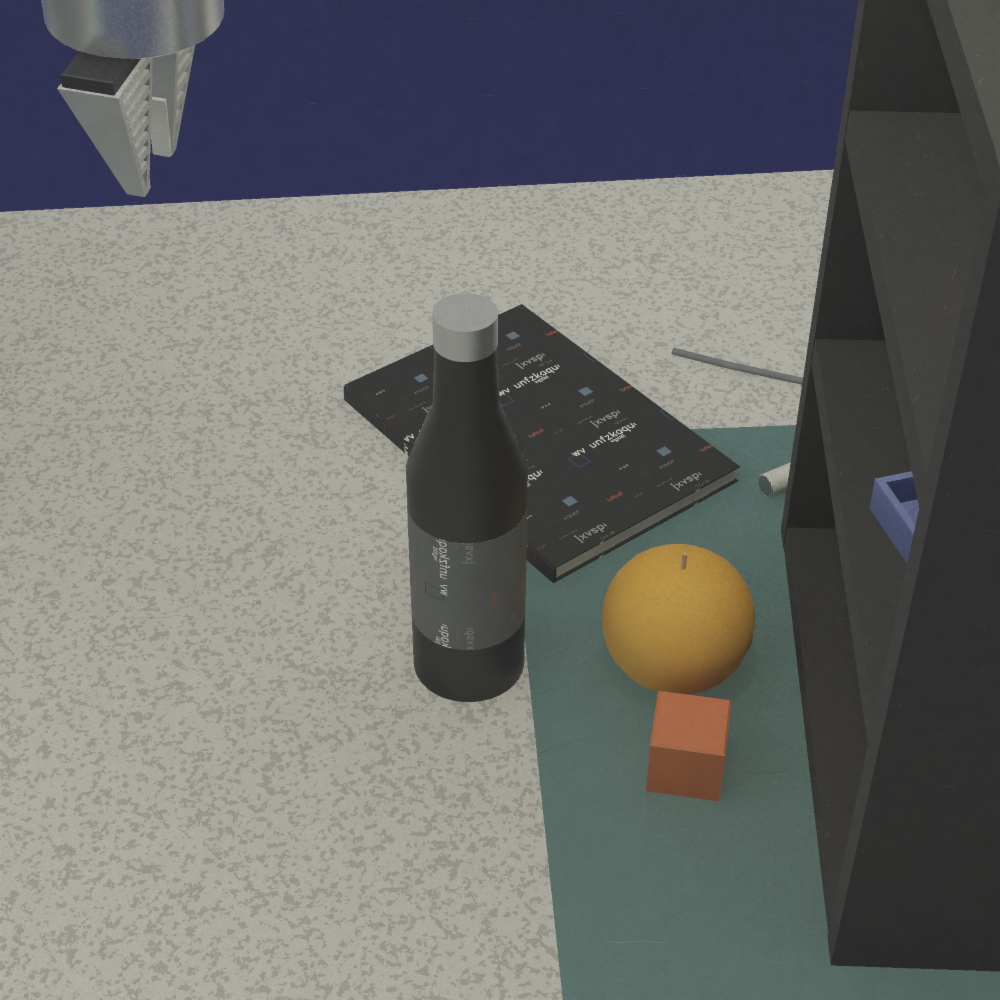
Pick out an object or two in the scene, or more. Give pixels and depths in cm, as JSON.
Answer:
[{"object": "block", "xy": [688, 745], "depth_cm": 87.6}, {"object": "bottle", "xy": [467, 516], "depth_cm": 85.8}]

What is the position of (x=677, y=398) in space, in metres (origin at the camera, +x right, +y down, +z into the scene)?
(0.113, -0.065, 1.140)

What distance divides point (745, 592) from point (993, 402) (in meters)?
0.332

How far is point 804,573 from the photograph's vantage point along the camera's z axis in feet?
3.269

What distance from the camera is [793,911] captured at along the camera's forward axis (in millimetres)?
848

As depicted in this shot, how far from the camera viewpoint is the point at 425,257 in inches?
49.51

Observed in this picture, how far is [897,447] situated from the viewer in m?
0.870

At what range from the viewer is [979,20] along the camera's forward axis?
627 millimetres

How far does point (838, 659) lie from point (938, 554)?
303 mm

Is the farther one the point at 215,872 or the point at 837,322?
the point at 837,322

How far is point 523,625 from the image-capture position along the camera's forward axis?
94.0cm

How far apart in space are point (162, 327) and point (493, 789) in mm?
450

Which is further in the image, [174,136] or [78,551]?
[78,551]

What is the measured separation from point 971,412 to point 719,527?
444 millimetres

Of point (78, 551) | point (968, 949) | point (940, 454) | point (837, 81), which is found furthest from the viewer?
point (837, 81)

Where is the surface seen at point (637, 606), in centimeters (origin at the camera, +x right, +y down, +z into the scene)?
(7.0, 5.4, 91.1)

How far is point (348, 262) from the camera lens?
1252 millimetres

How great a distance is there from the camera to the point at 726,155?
293.0 cm
